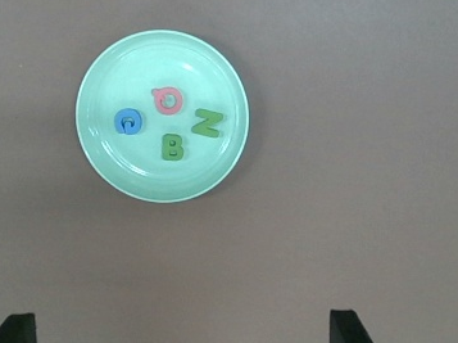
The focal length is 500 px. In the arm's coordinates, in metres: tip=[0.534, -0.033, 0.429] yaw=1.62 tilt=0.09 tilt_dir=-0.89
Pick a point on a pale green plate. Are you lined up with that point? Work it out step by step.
Pale green plate: at (109, 161)
Where the gripper would land: (228, 129)
Gap right in the picture ≈ -0.142 m
Gap up in the picture ≈ -0.036 m
Picture right, in the arm's axes = (cos(yaw), sin(yaw)) = (cos(1.62), sin(1.62)) = (-0.049, 0.999)
Picture up, in the arm's axes = (-sin(yaw), cos(yaw)) = (-0.999, -0.049)
Move = gap right * picture right + gap up * picture up = -0.142 * (-0.049, 0.999) + (-0.036) * (-0.999, -0.049) = (0.043, -0.140) m
Goal = tip + move = (0.534, -0.033) + (0.043, -0.140) = (0.577, -0.173) m
Length of the move = sqrt(0.043^2 + (-0.140)^2) = 0.146 m
Lined up (within 0.02 m)? 0.146 >= 0.02, so no
